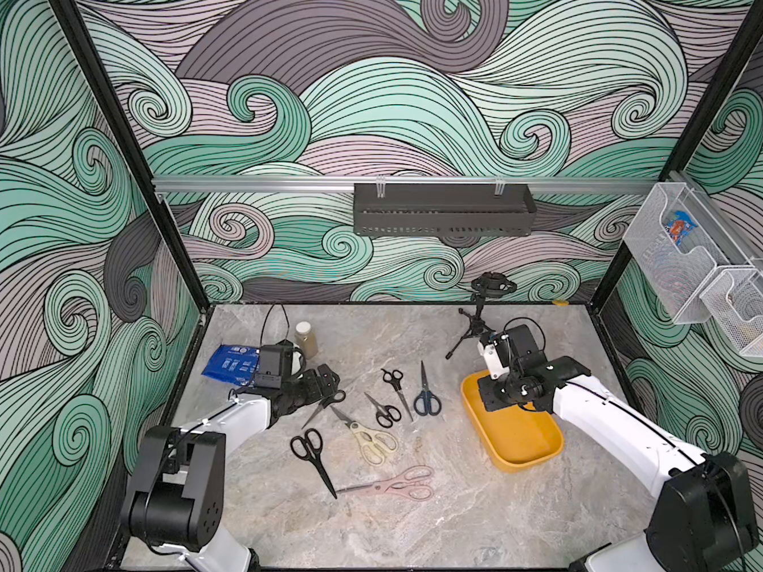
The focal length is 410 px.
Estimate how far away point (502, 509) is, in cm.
85.6
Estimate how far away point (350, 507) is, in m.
0.858
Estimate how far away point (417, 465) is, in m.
0.919
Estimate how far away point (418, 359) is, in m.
1.112
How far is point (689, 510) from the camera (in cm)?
41.8
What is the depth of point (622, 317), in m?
1.163
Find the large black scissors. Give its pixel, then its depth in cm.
(309, 447), 94.0 cm
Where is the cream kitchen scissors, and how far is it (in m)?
(372, 444), 0.938 m
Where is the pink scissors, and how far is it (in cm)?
(407, 483), 88.5 cm
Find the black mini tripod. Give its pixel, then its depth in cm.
(490, 284), 88.6 cm
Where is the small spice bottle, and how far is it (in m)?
(307, 340), 1.048 m
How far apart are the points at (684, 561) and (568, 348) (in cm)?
74.6
